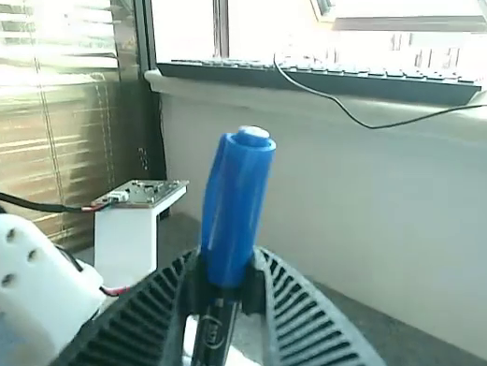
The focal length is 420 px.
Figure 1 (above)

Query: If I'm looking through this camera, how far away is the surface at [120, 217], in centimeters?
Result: 21.5 centimetres
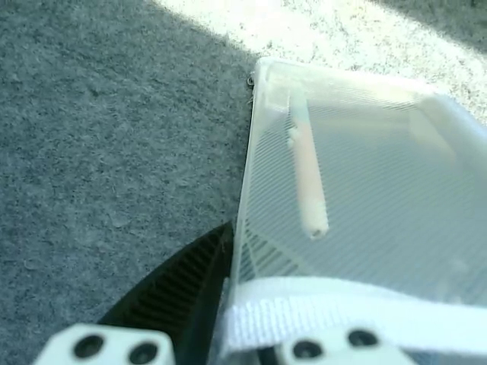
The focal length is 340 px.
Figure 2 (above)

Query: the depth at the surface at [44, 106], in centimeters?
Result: 23.7 centimetres
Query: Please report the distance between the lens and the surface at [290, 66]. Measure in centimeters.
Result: 24.4 centimetres
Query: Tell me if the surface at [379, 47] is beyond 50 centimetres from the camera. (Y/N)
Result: N
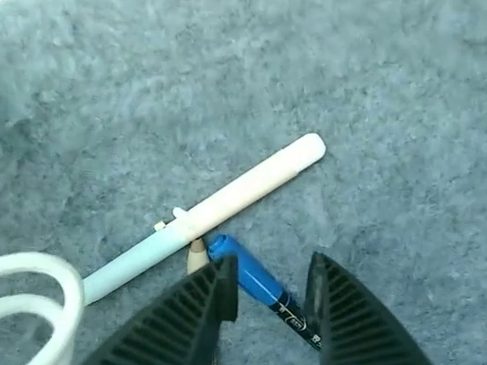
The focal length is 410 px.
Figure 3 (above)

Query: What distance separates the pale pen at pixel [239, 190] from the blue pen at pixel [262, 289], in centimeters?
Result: 5.0 centimetres
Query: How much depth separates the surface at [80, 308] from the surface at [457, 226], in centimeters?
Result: 5.1 centimetres
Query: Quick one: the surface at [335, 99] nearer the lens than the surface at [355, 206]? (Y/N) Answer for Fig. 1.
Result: Y
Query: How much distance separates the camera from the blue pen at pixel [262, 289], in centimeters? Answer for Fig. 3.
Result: 18.7 centimetres
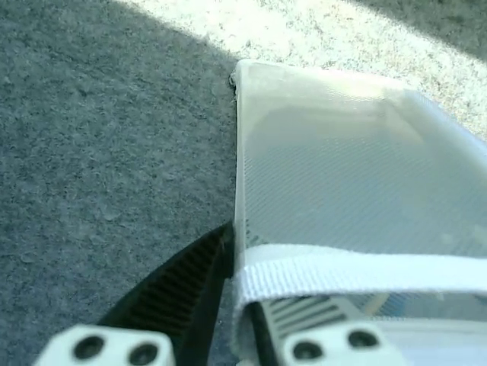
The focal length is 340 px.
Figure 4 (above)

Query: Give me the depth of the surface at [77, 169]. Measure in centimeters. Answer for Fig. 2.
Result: 24.2 centimetres
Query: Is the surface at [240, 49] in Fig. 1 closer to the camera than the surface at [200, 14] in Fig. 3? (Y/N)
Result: N
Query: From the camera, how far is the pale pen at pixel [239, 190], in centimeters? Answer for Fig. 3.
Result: 17.1 centimetres
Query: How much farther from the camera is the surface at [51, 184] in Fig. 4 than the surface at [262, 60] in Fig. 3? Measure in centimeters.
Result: 10.3 centimetres
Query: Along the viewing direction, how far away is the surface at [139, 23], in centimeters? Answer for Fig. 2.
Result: 24.1 centimetres
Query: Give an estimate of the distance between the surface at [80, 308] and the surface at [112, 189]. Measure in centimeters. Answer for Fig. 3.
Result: 6.7 centimetres
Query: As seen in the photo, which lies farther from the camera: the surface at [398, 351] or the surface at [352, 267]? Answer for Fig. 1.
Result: The surface at [352, 267]
